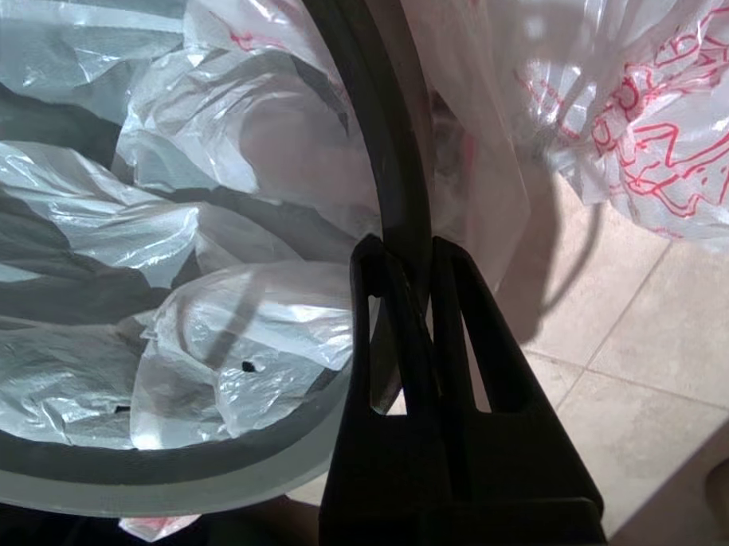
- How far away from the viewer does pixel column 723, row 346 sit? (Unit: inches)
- ~18.9 in.
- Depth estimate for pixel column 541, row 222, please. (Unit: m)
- ~0.431 m.
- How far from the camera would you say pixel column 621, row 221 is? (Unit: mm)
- ~423 mm.
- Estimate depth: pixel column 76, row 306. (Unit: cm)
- ~21.1 cm.
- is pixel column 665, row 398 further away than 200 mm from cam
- Yes.
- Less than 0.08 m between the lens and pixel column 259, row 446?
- No.
